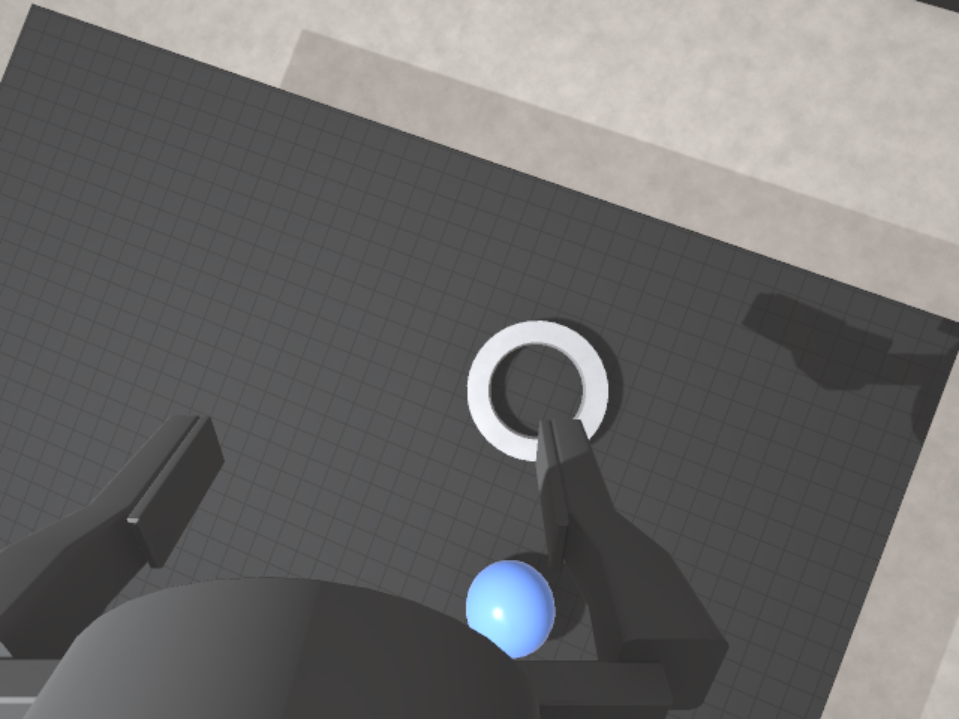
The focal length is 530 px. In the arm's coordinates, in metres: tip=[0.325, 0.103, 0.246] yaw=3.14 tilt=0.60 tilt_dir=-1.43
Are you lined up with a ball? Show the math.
Ball: at (511, 607)
Going straight down, the gripper lands at: (481, 399)
Offset right in the picture ≈ 0.025 m
Offset up in the picture ≈ -0.143 m
Picture right, in the arm's axes = (cos(yaw), sin(yaw)) = (cos(3.14), sin(3.14)) = (-1.000, 0.002)
Picture up, in the arm's axes = (-sin(yaw), cos(yaw)) = (-0.002, -1.000)
Move = offset right × picture right + offset up × picture up = 0.025 × (-1.000, 0.002) + (-0.143) × (-0.002, -1.000) = (-0.025, 0.143) m
Goal = tip + move = (0.325, 0.103) + (-0.025, 0.143) = (0.300, 0.246) m
Length of the move = √((-0.025)² + 0.143²) = 0.145 m
Lined up (within 0.02 m)? 0.145 ≥ 0.02, so no
